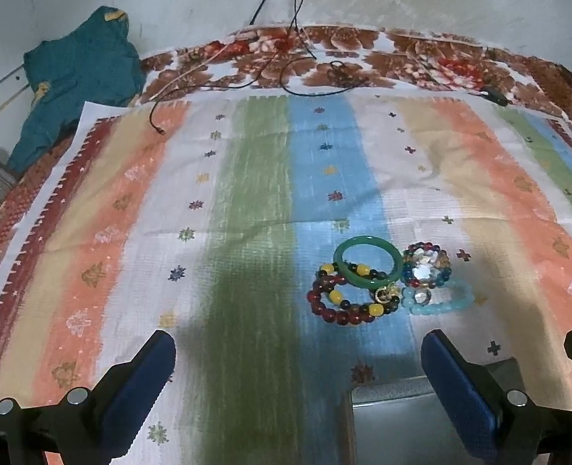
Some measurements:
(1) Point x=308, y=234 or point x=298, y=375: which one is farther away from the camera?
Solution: Point x=308, y=234.
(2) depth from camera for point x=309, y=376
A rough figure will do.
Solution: 246 mm.
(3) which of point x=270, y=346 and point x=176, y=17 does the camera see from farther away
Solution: Point x=176, y=17.
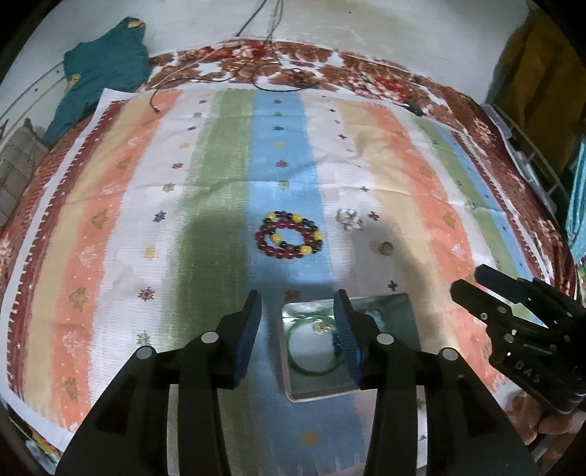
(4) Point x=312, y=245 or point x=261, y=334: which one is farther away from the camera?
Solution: Point x=312, y=245.
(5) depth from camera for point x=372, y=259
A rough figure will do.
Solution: 313 mm.
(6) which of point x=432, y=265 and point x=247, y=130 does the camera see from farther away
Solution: Point x=247, y=130.
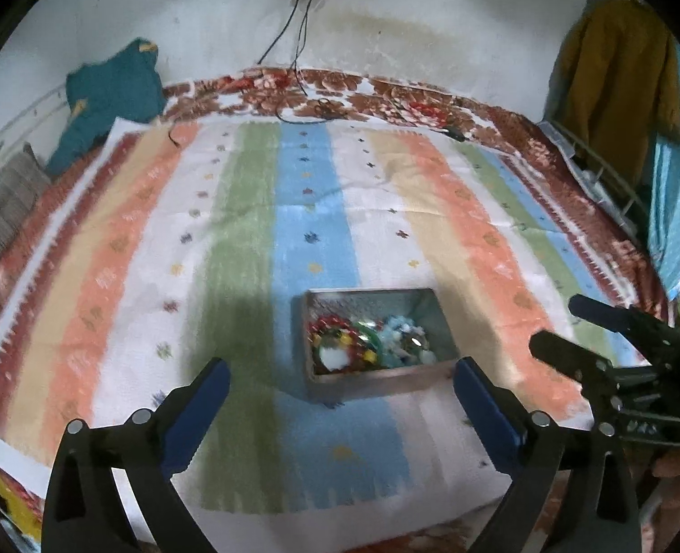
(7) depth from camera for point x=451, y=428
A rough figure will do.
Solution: 242 mm.
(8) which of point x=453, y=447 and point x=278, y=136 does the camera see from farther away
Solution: Point x=278, y=136.
